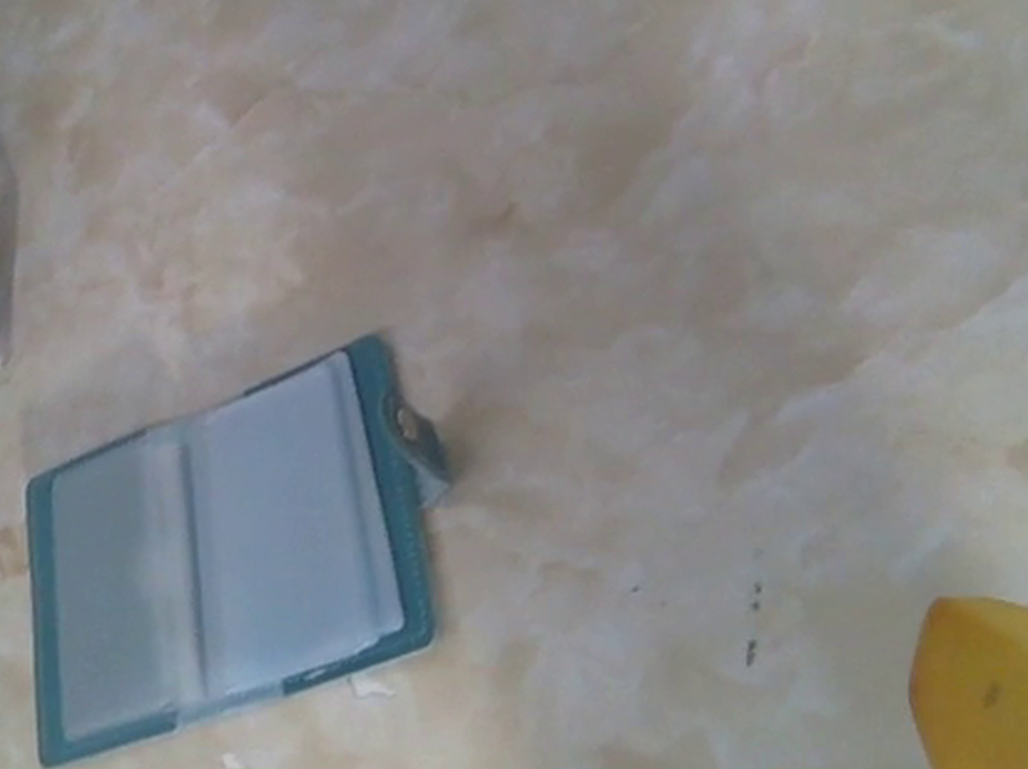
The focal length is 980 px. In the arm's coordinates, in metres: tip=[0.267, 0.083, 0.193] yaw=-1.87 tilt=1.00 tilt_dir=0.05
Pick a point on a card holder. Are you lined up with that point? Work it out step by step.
Card holder: pixel (232, 581)
Where the gripper would land if lowered straight down: (786, 711)
Error right in the picture ≈ -0.165 m
Error up in the picture ≈ 0.042 m
Picture right, in the arm's axes = (cos(yaw), sin(yaw)) = (cos(-1.87), sin(-1.87)) = (-0.295, -0.956)
Picture up, in the arm's axes = (-sin(yaw), cos(yaw)) = (0.956, -0.295)
Move = error right * picture right + error up * picture up = -0.165 * (-0.295, -0.956) + 0.042 * (0.956, -0.295) = (0.089, 0.145) m
Goal = tip + move = (0.267, 0.083) + (0.089, 0.145) = (0.356, 0.228) m
Distance to move = sqrt(0.089^2 + 0.145^2) = 0.170 m
Lined up (within 0.02 m)? 0.170 >= 0.02, so no
